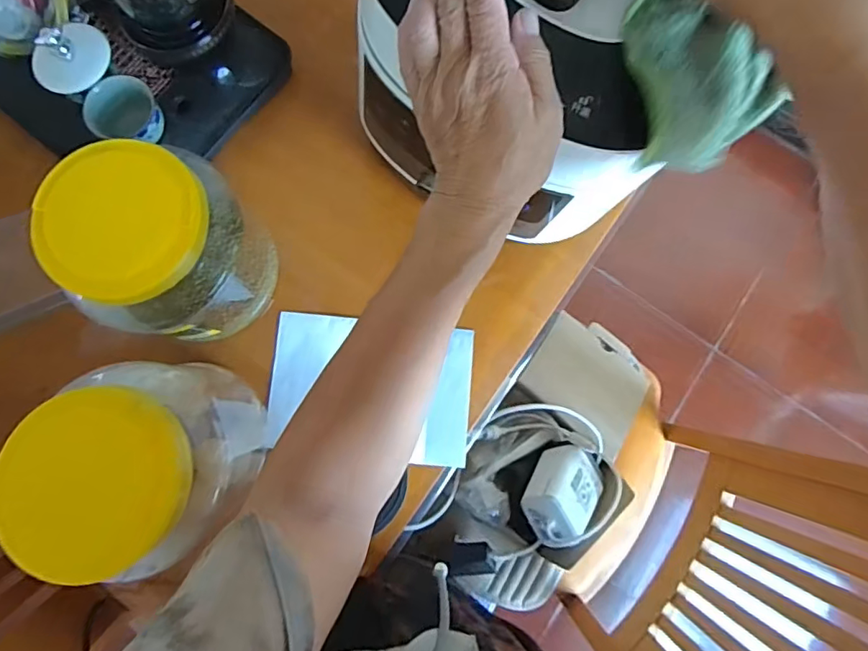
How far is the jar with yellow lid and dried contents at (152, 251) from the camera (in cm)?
47.1
